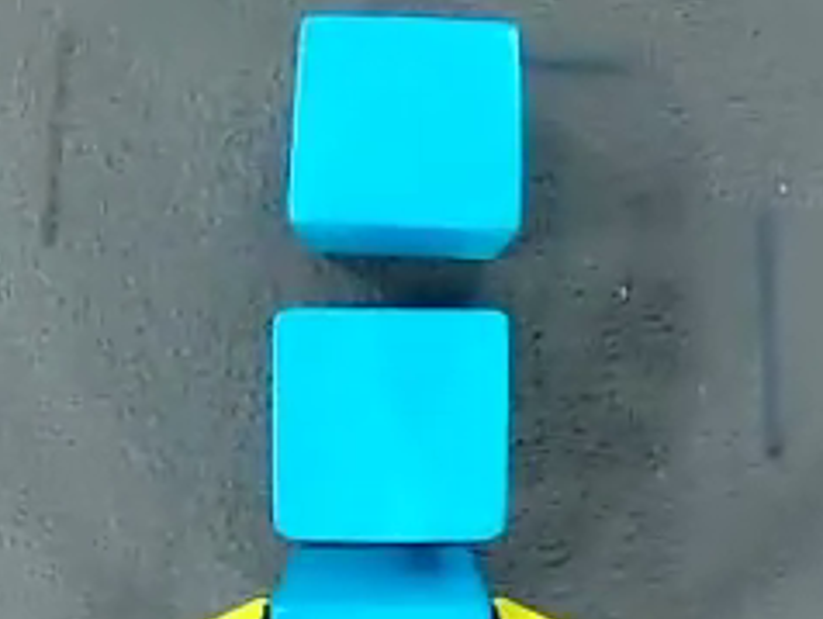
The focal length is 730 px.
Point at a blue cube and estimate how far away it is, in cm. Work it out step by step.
Pixel: (409, 102)
Edge pixels: (294, 133), (518, 140)
Apparent size = √((518 - 294)² + (140 - 133)²) = 224 px
Physical size ≈ 2.9 cm
Distance from the camera = focal length × physical size / apparent size = 730 × 2.9 / 224 = 9.5 cm
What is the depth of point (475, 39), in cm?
9.2
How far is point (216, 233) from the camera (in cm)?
12.2
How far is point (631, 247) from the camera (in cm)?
12.2
